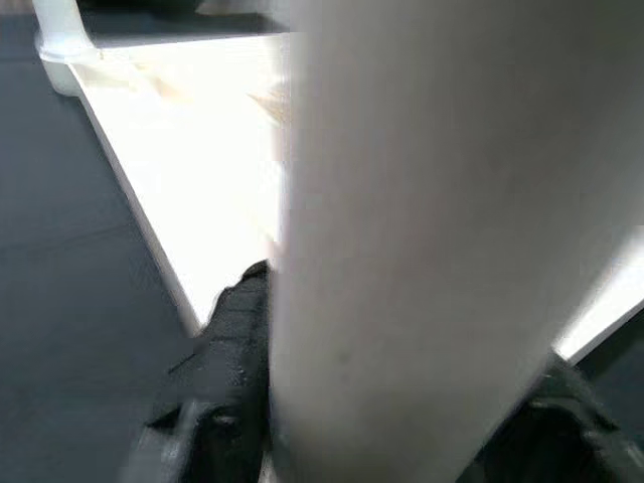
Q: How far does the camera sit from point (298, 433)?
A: 6.1 centimetres.
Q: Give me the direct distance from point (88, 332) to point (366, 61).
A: 17.3 centimetres.
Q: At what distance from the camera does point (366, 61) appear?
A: 4.8 centimetres.
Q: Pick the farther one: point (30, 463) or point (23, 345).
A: Point (23, 345).
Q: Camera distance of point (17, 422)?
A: 14.0 centimetres.
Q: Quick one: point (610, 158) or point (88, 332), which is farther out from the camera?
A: Point (88, 332).
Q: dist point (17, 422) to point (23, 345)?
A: 3.5 centimetres.
